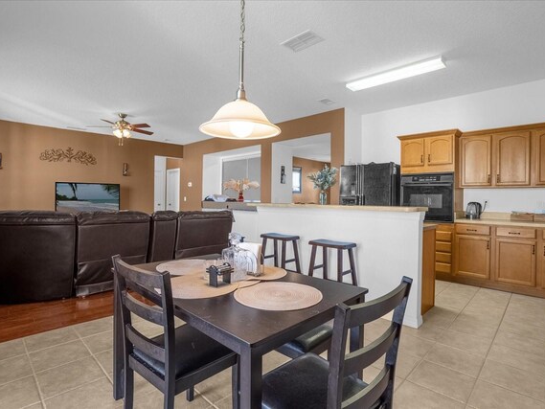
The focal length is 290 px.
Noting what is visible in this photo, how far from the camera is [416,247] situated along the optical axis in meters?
2.73

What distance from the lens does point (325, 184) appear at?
11.5 ft

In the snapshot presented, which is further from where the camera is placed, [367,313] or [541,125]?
[541,125]

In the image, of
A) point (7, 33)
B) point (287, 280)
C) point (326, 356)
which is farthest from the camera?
point (7, 33)

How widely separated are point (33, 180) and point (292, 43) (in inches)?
261

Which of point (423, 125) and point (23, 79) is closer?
point (23, 79)

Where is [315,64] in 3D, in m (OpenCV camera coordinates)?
(0.52, -1.71, 3.60)

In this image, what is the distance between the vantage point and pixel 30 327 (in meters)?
2.48

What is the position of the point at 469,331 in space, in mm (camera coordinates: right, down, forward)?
(1721, 1111, 2605)

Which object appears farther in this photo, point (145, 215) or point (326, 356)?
point (145, 215)

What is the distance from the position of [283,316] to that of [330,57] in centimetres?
323

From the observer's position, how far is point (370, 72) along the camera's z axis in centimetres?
379

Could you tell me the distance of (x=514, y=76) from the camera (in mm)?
3890

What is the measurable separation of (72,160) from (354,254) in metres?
7.01

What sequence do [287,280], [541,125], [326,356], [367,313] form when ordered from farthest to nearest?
[541,125] → [326,356] → [287,280] → [367,313]

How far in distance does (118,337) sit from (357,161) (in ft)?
16.0

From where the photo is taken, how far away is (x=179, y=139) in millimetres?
8102

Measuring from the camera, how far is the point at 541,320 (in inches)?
114

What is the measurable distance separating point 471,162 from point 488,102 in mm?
921

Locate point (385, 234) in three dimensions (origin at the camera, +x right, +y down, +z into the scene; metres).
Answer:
(1.12, 0.29, 2.95)

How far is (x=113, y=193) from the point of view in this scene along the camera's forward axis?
746 centimetres

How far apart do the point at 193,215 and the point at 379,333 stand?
2.64m

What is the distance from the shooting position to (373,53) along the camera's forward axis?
3308 mm
